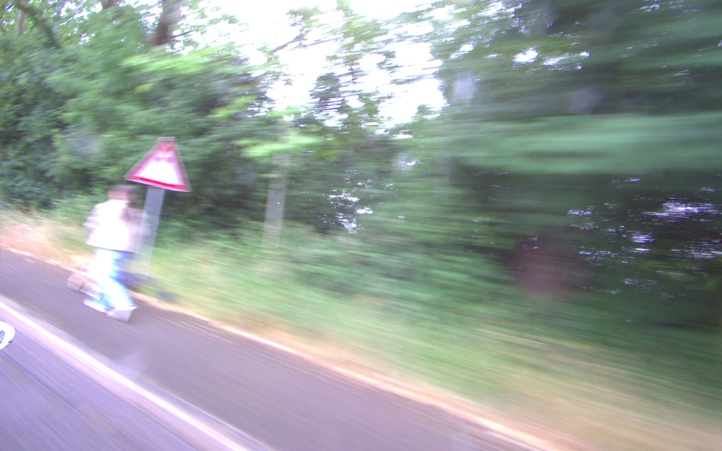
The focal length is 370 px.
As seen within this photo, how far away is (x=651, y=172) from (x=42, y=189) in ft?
52.0

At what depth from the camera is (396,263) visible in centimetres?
585

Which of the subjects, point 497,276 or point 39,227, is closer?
point 497,276

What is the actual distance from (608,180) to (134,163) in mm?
8473

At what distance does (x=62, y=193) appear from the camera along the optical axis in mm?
12643

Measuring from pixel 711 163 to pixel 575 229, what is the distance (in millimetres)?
2795

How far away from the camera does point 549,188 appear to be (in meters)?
3.26

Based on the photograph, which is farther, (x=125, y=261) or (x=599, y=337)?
(x=125, y=261)

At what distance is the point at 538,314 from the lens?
477 centimetres

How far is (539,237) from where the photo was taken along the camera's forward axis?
5.03m

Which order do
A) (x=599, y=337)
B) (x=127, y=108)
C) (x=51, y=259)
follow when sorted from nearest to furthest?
1. (x=599, y=337)
2. (x=51, y=259)
3. (x=127, y=108)

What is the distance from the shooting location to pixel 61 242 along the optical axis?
24.7 feet

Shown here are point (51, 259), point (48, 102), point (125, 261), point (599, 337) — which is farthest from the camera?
point (48, 102)

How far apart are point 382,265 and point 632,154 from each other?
3919 mm

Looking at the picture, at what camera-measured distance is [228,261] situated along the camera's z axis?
7309 millimetres

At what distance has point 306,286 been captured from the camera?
6643 mm

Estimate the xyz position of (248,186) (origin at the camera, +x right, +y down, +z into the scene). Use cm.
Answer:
(-289, -120, 940)

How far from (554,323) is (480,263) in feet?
3.75

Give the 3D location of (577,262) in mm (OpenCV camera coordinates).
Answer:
(2807, 340, 4846)

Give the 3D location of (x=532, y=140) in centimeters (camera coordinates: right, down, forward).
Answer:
(134, -72, 292)

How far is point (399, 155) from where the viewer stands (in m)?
11.3

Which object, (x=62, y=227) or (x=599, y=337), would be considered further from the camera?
(x=62, y=227)

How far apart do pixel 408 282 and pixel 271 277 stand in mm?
2703
